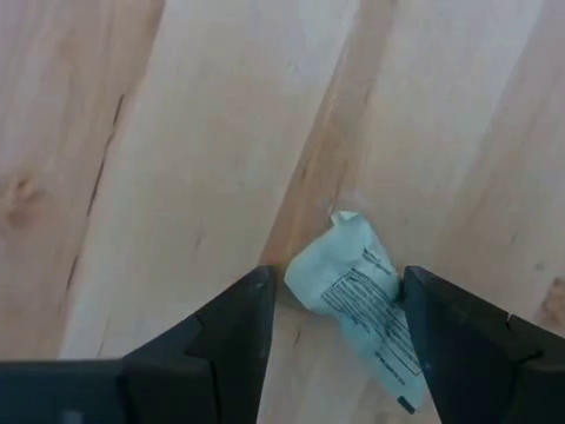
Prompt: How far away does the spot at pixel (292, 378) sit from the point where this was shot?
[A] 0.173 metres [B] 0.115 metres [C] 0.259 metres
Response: [B] 0.115 metres

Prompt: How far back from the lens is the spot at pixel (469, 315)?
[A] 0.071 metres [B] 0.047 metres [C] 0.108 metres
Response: [A] 0.071 metres

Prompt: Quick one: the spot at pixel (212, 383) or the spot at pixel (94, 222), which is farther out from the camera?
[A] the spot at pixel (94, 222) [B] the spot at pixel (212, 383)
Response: [A] the spot at pixel (94, 222)

